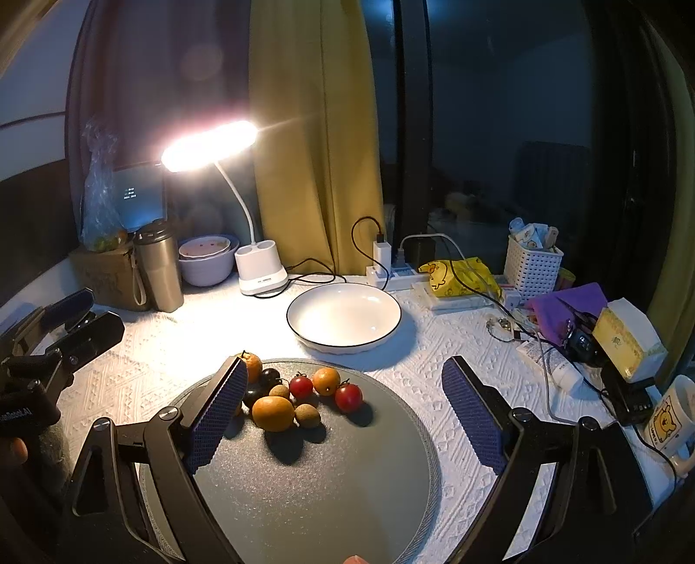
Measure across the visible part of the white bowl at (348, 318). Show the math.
True size: about 17.4 cm
Edges: (287, 320), (401, 316)
Size in the image = sqrt((401 - 287)^2 + (320 - 316)^2) = 114 px
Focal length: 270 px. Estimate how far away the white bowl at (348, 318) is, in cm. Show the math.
Depth = focal length * true size / size in the image = 270 * 17.4 / 114 = 41.2 cm
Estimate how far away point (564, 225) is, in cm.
59.7
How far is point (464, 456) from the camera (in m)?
0.21
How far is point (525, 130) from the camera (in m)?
0.47
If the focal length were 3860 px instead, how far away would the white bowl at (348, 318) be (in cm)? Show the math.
Depth = focal length * true size / size in the image = 3860 * 17.4 / 114 = 589.2 cm
